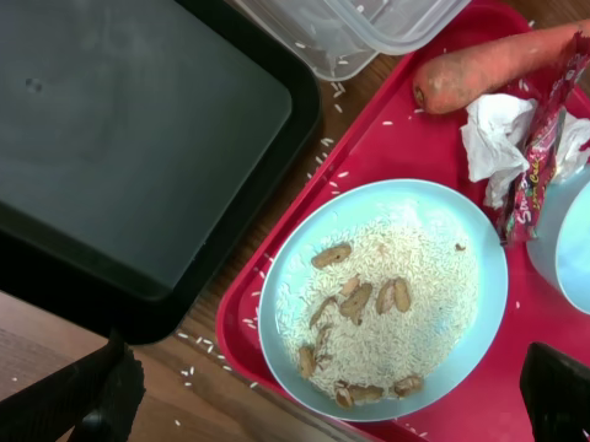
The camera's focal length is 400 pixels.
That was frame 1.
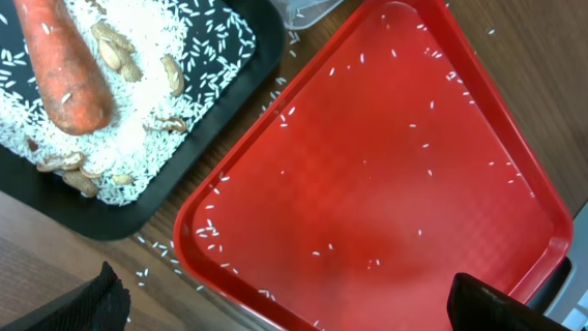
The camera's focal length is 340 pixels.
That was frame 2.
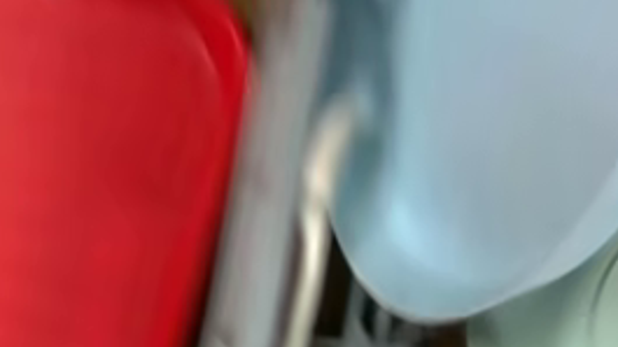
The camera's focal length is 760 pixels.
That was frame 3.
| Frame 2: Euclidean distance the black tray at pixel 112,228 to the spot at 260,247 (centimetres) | 11.6 |
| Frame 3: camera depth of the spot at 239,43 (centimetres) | 32.5 |
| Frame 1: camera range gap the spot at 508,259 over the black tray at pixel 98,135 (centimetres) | 6.3 |
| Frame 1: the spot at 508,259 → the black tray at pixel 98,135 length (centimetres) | 29.9 |
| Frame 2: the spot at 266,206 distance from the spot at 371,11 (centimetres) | 17.8 |
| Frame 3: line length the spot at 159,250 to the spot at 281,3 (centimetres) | 12.0 |
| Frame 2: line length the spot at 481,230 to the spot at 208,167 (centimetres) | 30.9 |
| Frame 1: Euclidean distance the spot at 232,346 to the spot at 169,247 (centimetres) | 7.9 |
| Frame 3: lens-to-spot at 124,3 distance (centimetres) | 32.2 |
